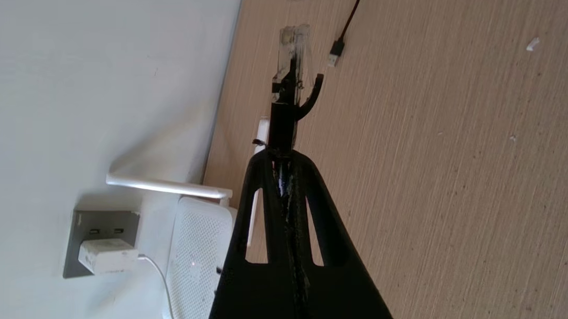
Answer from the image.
Give me a length estimate for the white adapter. Answer in inches. Format: JSON

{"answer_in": 2.8}

How far apart, point to point, are the antenna and the dark grey wall socket, in inches? Format: JSON

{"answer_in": 5.0}

I need the actual distance from the wooden table to the white adapter, not the on-screen one. Answer in inches. Format: JSON

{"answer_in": 14.5}

Tell me the width of the white adapter in the real world. Answer in inches. Format: JSON

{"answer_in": 1.7}

